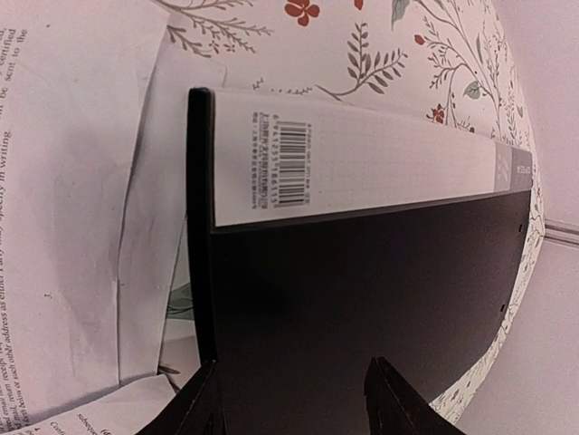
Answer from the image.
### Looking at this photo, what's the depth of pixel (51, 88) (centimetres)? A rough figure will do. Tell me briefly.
Maybe 7 centimeters.

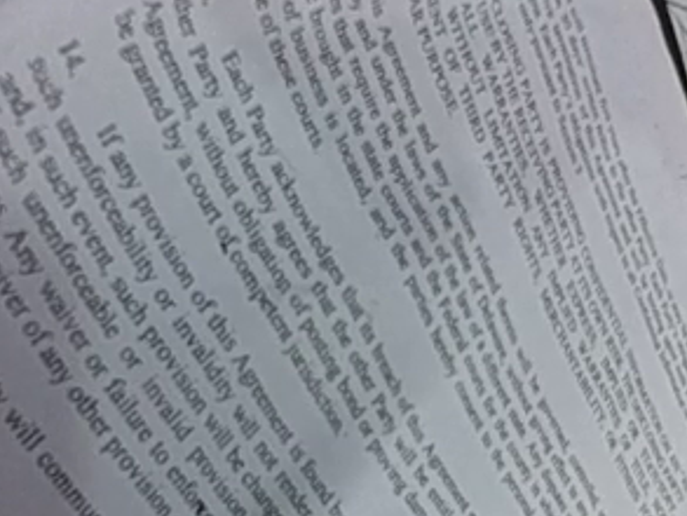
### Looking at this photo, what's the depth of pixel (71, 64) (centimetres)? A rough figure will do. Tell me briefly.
Maybe 10 centimeters.

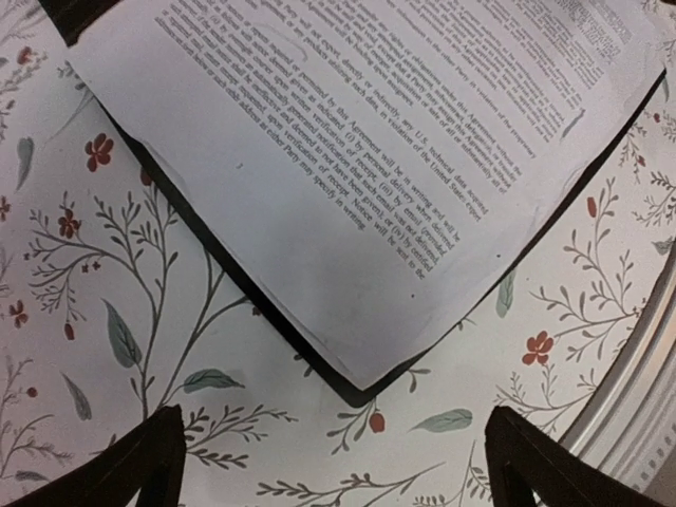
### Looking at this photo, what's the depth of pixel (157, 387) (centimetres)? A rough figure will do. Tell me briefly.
Maybe 14 centimeters.

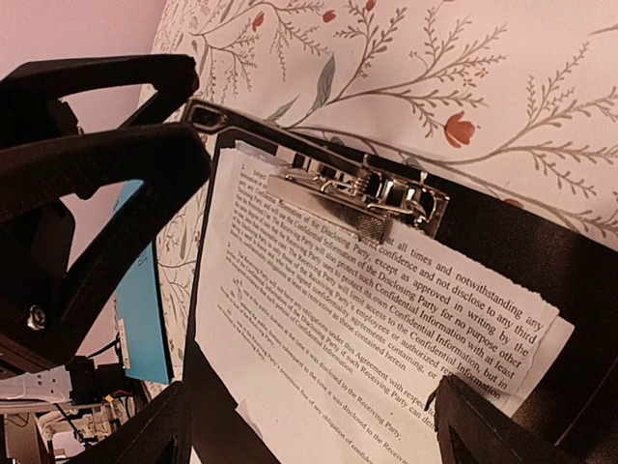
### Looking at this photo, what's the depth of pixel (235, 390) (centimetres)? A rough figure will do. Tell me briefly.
Maybe 19 centimeters.

